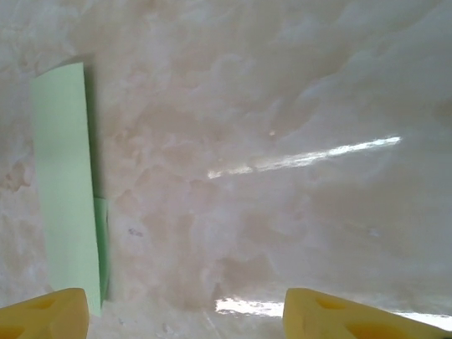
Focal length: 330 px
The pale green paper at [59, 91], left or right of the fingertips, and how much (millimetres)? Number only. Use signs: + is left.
101

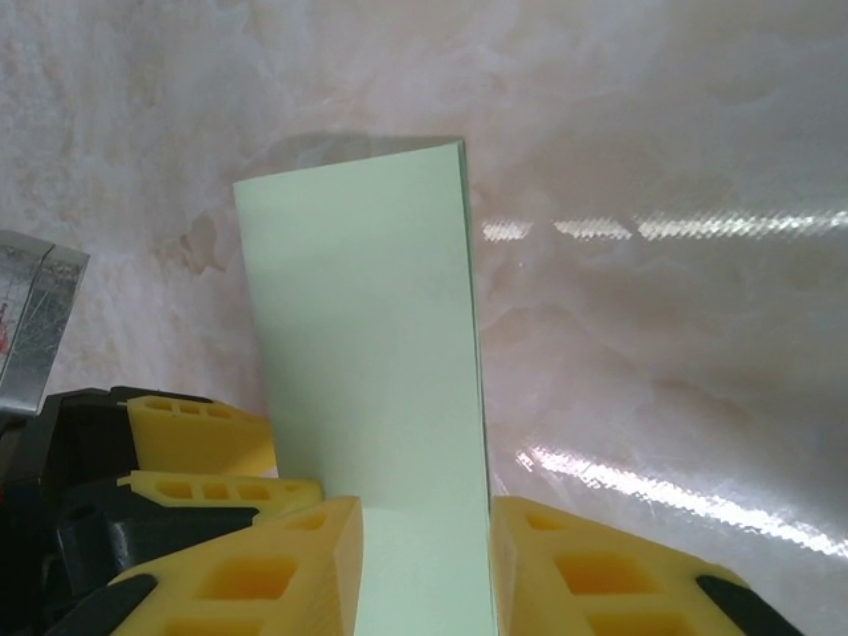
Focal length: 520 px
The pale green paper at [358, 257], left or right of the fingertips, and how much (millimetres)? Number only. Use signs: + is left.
20

